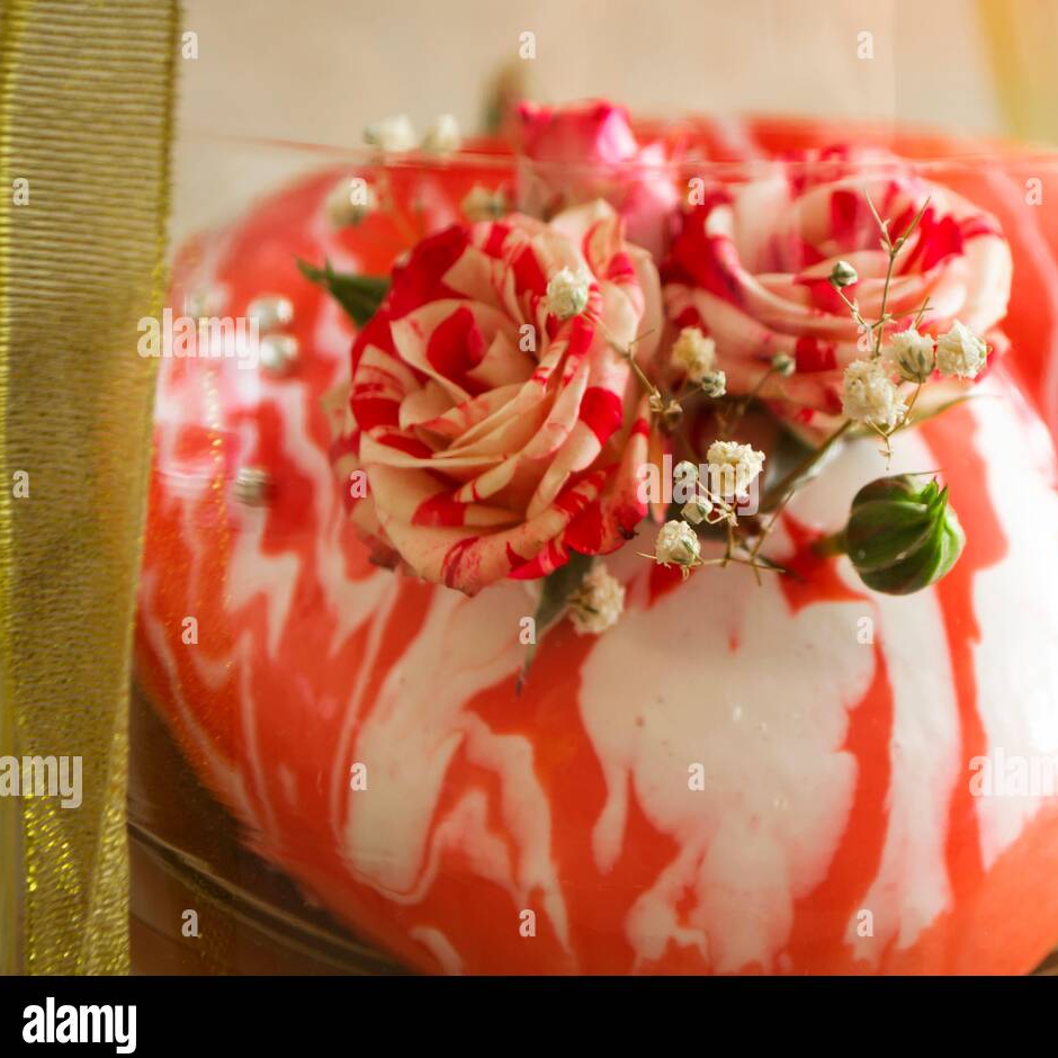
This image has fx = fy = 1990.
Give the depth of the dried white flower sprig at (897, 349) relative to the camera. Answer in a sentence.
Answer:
Along the camera's viewing axis, the dried white flower sprig at (897, 349) is 0.208 m out.
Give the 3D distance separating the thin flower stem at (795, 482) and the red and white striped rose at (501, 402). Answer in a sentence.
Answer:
A string stretched from the thin flower stem at (795, 482) to the red and white striped rose at (501, 402) would measure 0.034 m.
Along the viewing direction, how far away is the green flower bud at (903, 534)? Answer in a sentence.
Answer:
From the viewpoint of this photo, the green flower bud at (903, 534) is 0.210 m away.
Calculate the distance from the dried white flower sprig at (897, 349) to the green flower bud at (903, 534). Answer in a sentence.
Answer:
A string stretched from the dried white flower sprig at (897, 349) to the green flower bud at (903, 534) would measure 0.019 m.
